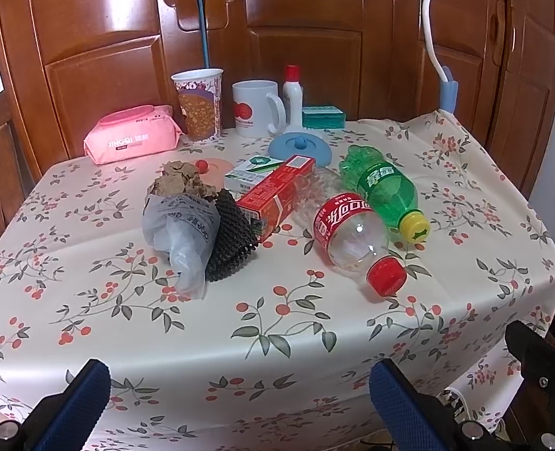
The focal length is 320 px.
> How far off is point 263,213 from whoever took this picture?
31.1 cm from the camera.
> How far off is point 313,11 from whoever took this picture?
52.3 cm from the camera.
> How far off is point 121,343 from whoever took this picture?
22.5 cm from the camera.
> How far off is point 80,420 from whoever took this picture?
7.1 cm from the camera.
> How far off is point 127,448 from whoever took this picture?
30.6 cm from the camera.
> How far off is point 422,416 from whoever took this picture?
7.2 cm from the camera.
